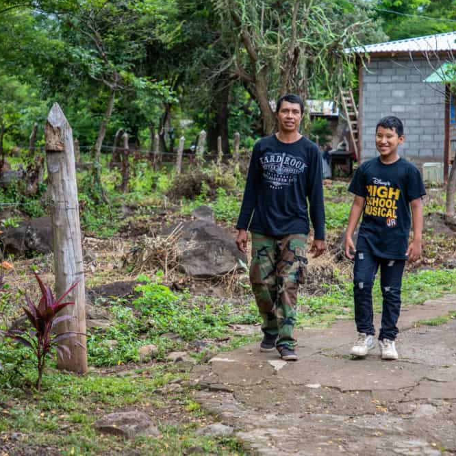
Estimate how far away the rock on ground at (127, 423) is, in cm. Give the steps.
Edge pixels: (94, 426), (154, 422)
Physical size ~ 32.7 cm
Apparent size = sqrt((154 - 94)**2 + (426 - 422)**2) = 60 px
Focal length ~ 760 px
Distance = focal length * physical size / apparent size = 760 * 32.7 / 60 = 414.2 cm
